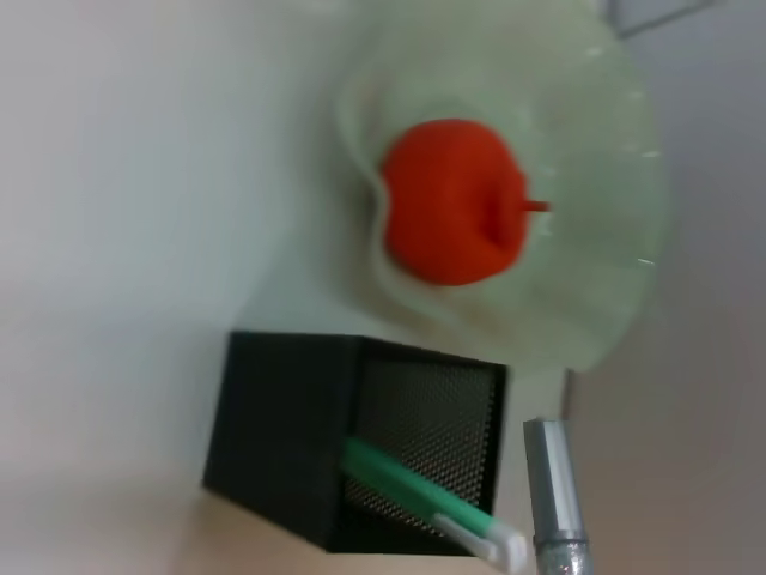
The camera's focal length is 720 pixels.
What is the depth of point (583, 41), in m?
0.405
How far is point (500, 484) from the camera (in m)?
0.426
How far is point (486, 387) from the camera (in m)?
0.283
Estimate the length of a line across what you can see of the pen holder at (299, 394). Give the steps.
Physical span ≈ 12.3 cm
Edges: (216, 420), (496, 472)
Span in the image = √((496 − 216)² + (472 − 420)²) = 285 px
